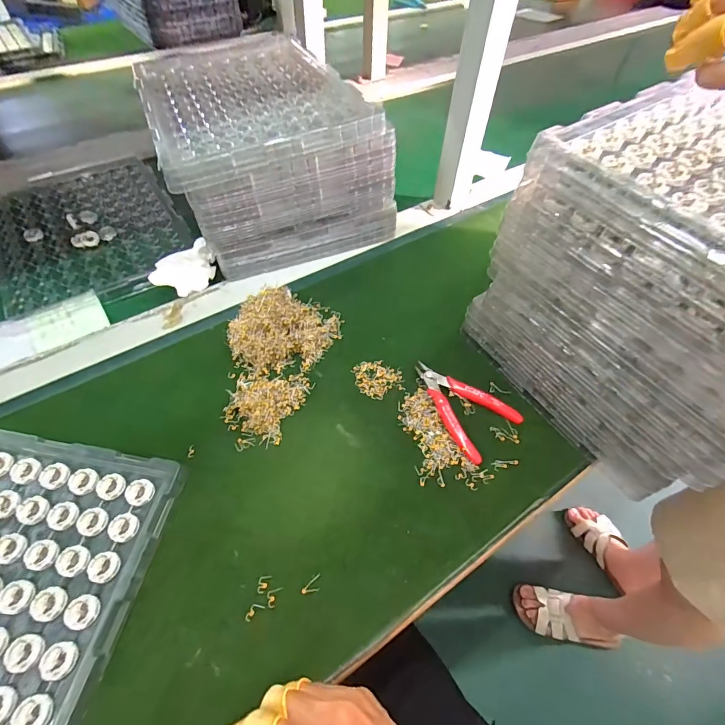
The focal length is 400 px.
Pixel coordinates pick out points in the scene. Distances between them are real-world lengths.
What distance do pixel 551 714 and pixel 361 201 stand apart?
1.09 meters

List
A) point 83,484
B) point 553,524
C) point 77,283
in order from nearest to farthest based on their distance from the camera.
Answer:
point 83,484 → point 77,283 → point 553,524

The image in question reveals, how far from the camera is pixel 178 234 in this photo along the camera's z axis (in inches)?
23.73

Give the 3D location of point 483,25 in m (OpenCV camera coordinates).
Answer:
(0.140, -0.390, 0.461)

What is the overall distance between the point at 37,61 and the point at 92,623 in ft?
4.34

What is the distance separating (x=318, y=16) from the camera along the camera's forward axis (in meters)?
0.74

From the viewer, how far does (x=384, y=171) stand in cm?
51.3

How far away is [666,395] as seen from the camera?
31.8 centimetres

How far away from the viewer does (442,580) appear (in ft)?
1.14

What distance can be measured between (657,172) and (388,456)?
1.074ft

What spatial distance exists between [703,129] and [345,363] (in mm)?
394

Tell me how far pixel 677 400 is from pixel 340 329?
33.9 centimetres

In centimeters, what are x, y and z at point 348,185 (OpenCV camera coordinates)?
(-1.8, -22.6, 50.7)

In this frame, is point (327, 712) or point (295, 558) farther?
point (295, 558)

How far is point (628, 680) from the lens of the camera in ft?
2.90

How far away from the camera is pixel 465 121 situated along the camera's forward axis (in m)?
0.55

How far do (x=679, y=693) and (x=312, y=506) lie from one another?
1.50 metres

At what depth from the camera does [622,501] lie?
105.9cm

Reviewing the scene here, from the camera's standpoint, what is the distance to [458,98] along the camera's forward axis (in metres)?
0.53

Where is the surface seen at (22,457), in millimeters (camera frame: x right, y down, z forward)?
(-326, 91, 381)

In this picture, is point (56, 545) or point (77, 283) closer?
point (56, 545)

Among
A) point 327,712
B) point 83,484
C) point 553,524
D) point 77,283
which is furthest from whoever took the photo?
point 553,524

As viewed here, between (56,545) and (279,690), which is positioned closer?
(279,690)
